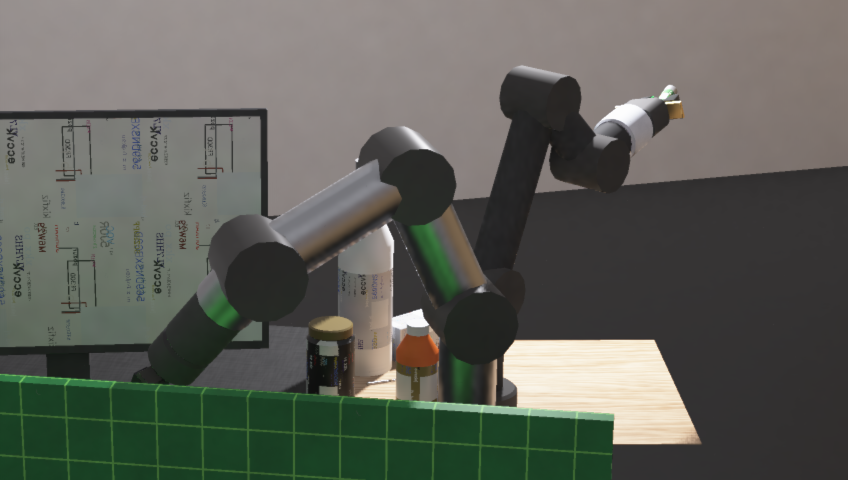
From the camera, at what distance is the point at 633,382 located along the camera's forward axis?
279.8 centimetres

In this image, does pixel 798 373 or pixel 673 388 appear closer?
pixel 673 388

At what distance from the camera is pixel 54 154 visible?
251.0cm

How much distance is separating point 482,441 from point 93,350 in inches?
27.01

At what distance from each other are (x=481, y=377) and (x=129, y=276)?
18.57 inches

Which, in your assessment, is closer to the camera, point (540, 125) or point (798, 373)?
point (540, 125)

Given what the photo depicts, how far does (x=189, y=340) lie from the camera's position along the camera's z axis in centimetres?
230.4

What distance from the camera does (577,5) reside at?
19.033 feet

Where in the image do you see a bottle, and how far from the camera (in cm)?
[417, 364], 263.6 cm

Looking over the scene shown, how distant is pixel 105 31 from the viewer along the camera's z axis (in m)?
5.37

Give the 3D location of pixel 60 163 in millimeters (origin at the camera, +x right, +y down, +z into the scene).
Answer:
(-453, -95, 2515)

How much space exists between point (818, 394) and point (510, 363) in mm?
1825

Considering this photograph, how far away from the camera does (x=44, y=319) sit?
2.58 metres

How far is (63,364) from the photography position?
2.61 metres

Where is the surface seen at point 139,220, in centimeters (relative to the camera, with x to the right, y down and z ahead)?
(-35.9, -2.5, 255.0)

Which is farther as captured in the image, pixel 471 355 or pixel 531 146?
pixel 531 146

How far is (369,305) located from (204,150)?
0.37m

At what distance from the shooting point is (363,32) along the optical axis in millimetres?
5610
